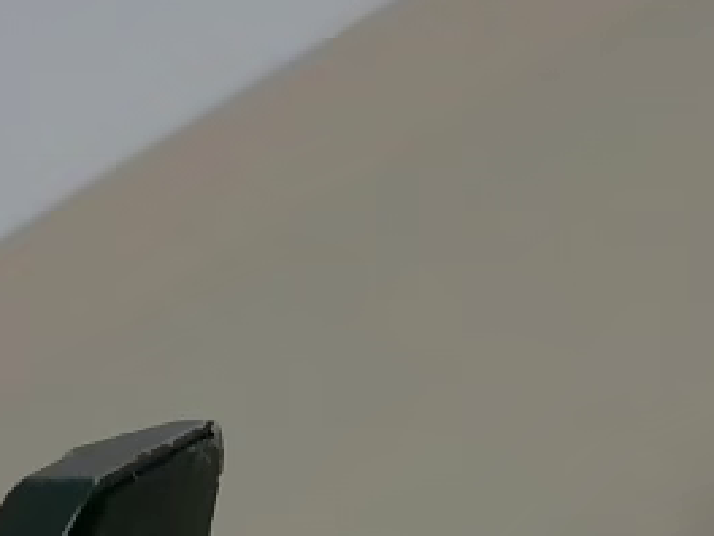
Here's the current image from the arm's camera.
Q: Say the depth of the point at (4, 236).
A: 67.2 cm.
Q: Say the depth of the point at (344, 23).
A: 64.6 cm.
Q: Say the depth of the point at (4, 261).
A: 64.2 cm.
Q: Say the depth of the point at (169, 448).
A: 9.1 cm.
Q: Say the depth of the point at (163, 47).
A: 63.4 cm.
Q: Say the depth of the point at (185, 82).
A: 64.7 cm.
